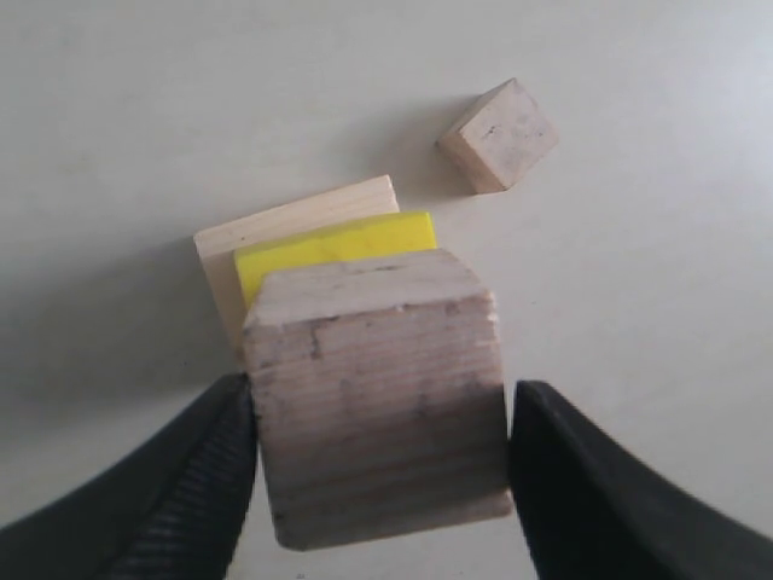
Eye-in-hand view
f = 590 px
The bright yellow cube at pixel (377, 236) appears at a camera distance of 179 millimetres.
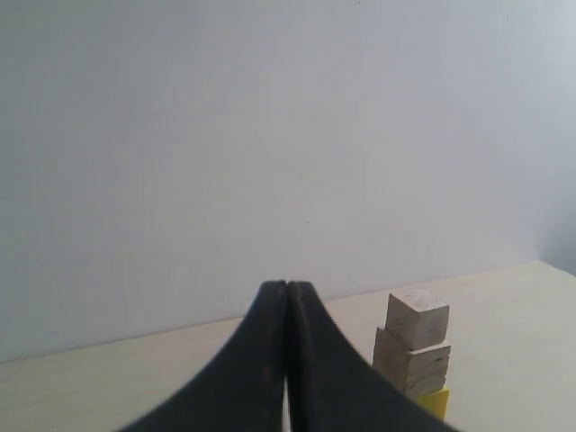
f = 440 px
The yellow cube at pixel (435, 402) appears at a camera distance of 429 millimetres.
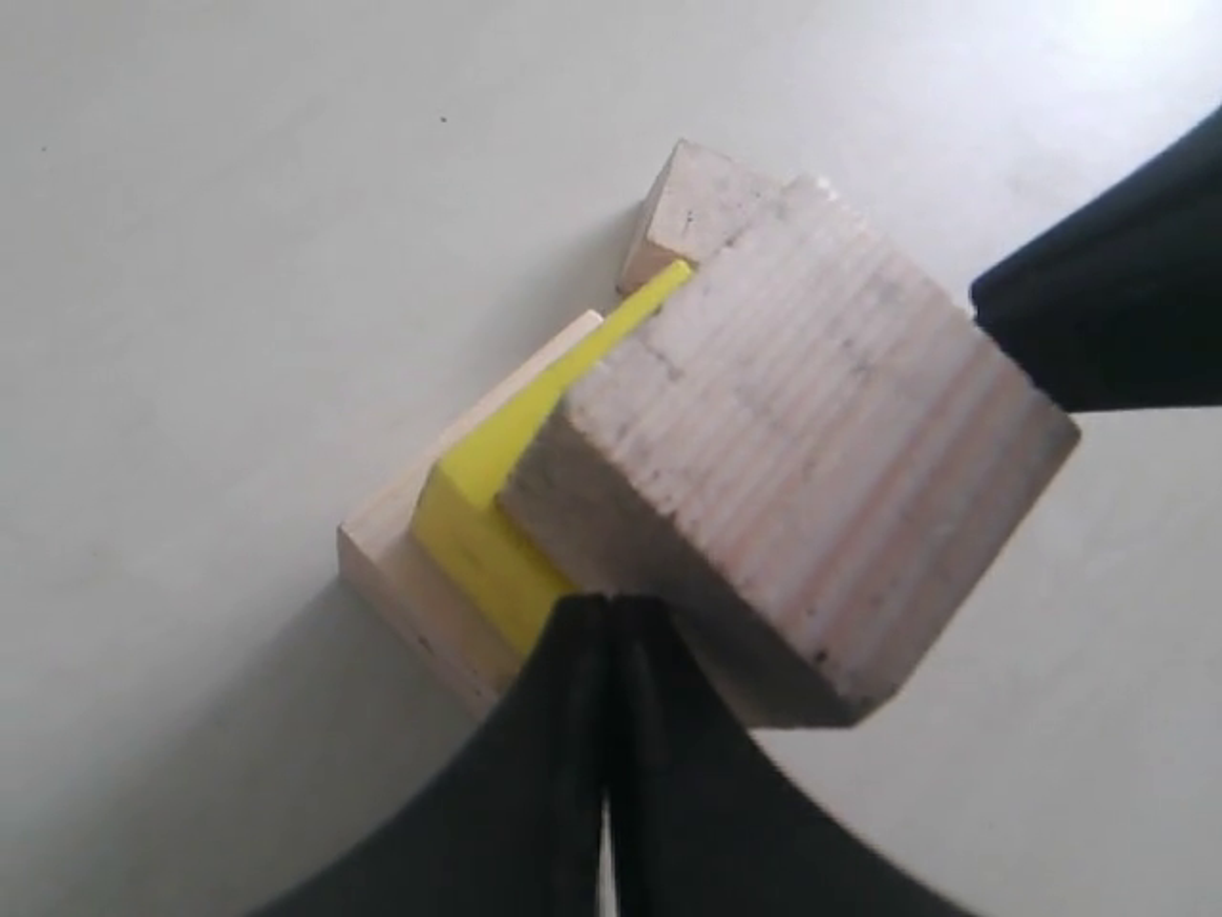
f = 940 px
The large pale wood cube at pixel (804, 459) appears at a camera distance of 108 millimetres.
